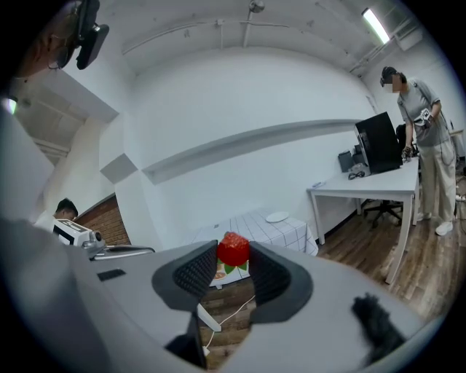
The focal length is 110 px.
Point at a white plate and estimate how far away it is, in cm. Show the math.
Position in the image: (277, 216)
Edges: (265, 219), (288, 214)
Span in the image = √((288 − 265)² + (219 − 214)²) = 24 px
Physical span ≈ 15.1 cm
Depth = focal length × physical span / span in the image = 110 × 15.1 / 24 = 69.2 cm
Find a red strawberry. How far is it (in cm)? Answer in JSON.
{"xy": [234, 248], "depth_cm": 9.7}
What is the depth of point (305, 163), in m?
1.118
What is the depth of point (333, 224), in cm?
114.5
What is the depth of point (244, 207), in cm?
106.6
